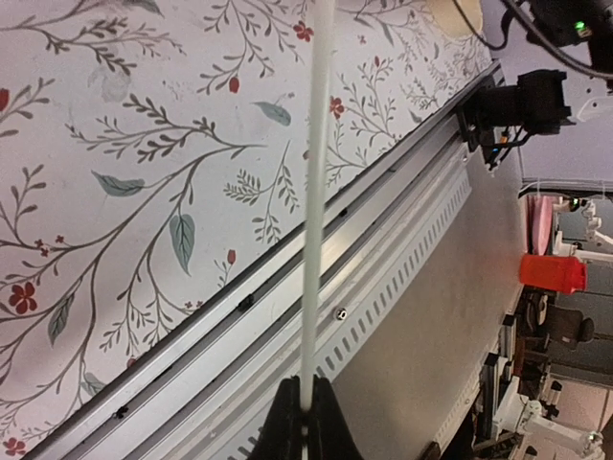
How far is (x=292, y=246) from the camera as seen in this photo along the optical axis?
0.220 metres

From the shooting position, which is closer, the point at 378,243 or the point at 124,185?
the point at 124,185

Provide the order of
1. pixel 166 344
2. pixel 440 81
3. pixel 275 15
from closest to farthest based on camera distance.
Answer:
1. pixel 166 344
2. pixel 275 15
3. pixel 440 81

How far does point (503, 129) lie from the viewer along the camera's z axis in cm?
48.4

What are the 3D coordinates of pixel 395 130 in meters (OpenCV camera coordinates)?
(0.086, -0.088, 0.289)

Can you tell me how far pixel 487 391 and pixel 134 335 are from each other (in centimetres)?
73.4

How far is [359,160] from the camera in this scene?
0.259 meters

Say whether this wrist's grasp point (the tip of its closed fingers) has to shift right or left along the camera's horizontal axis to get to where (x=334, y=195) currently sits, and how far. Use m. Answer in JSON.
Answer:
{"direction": "right", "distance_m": 0.023}

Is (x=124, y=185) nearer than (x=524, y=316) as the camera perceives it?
Yes

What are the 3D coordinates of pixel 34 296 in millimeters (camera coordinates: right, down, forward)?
(-131, 35, 119)

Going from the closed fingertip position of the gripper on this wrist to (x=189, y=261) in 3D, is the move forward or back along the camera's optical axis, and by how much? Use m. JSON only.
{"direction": "forward", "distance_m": 0.080}

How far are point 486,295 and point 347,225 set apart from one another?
0.392 meters

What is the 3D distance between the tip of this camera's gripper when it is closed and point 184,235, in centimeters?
11.2

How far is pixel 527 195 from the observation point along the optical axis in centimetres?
62.7

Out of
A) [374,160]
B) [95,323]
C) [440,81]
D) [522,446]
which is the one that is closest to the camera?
[95,323]

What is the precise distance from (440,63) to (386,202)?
0.217 metres

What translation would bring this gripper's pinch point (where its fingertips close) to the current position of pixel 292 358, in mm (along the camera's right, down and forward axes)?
(-8, 45, 130)

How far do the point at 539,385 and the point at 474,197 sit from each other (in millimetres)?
2886

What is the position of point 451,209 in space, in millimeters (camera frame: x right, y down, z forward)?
(181, -20, 373)

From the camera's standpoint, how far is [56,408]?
0.122 meters

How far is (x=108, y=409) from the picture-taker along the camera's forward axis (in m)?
0.142

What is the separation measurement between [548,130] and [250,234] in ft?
1.346

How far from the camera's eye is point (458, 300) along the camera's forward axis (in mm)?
410

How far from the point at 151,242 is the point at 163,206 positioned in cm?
2.0

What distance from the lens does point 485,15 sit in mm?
487

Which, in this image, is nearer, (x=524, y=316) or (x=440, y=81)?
(x=440, y=81)

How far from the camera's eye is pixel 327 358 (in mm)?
247
